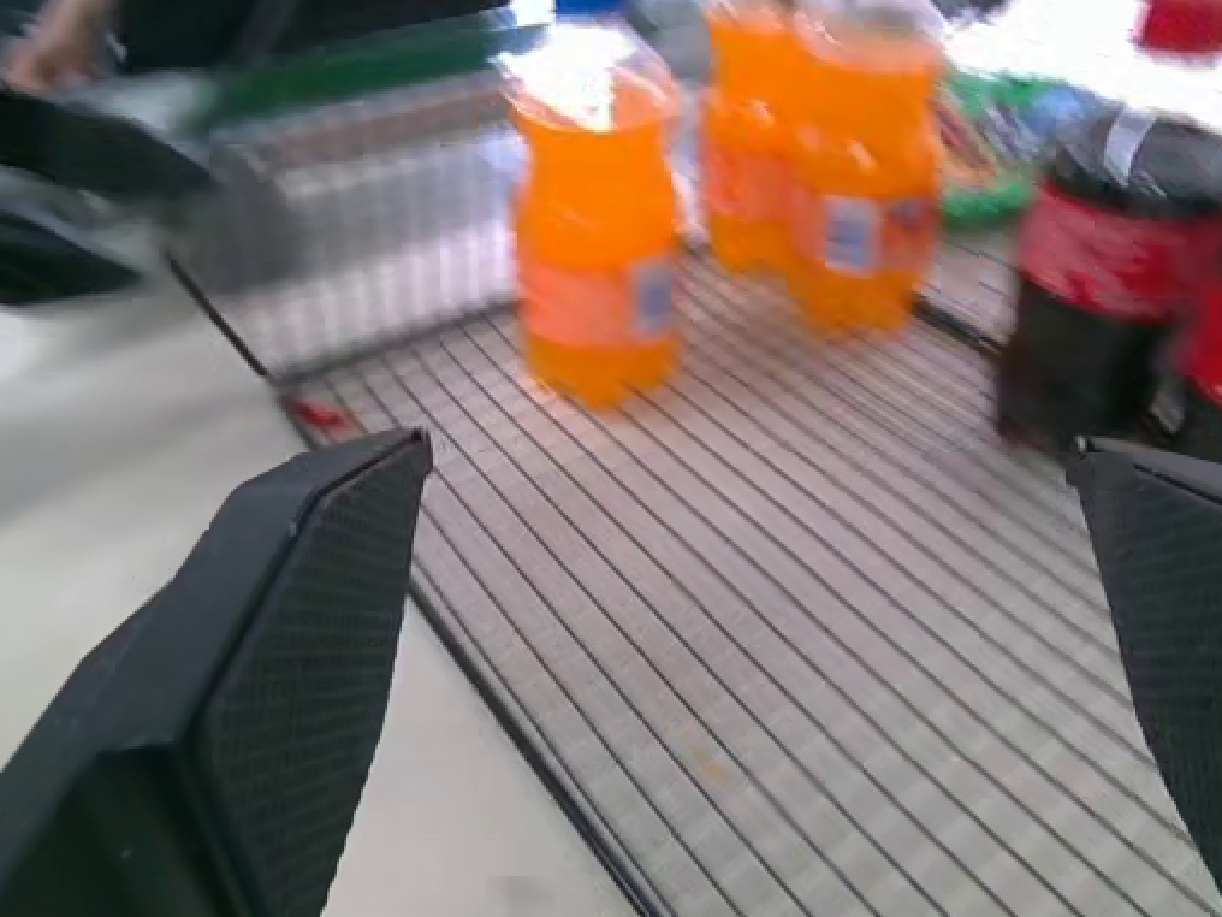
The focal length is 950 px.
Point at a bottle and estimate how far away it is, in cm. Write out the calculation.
Pixel: (592, 95)
Opposite edges: (521, 189), (672, 179)
Span in pixels = sqrt((672 - 521)^2 + (189 - 179)^2) = 151 px
Real span: about 5.4 cm
Depth = focal length * real span / span in pixels = 950 * 5.4 / 151 = 34.0 cm
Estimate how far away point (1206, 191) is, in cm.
27.7
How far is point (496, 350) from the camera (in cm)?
40.9
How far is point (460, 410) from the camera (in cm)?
37.4
